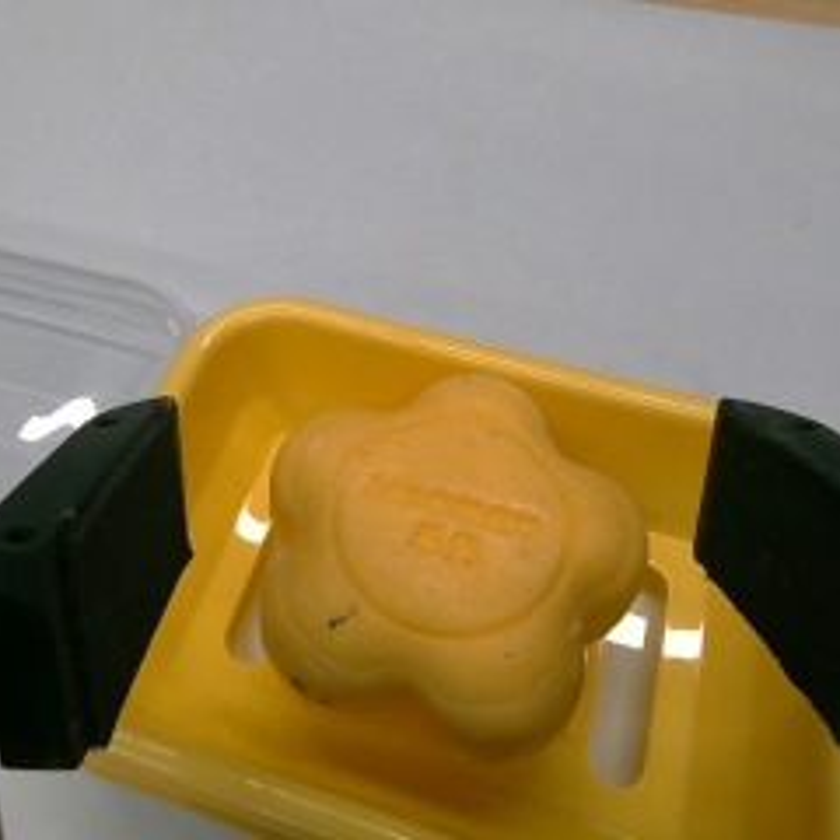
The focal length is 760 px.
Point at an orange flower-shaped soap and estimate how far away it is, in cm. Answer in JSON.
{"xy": [453, 558], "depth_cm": 11.5}
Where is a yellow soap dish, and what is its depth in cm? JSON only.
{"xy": [355, 358], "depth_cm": 15.5}
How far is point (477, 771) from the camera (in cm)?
13.5
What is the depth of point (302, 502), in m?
0.12
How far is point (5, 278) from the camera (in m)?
0.21
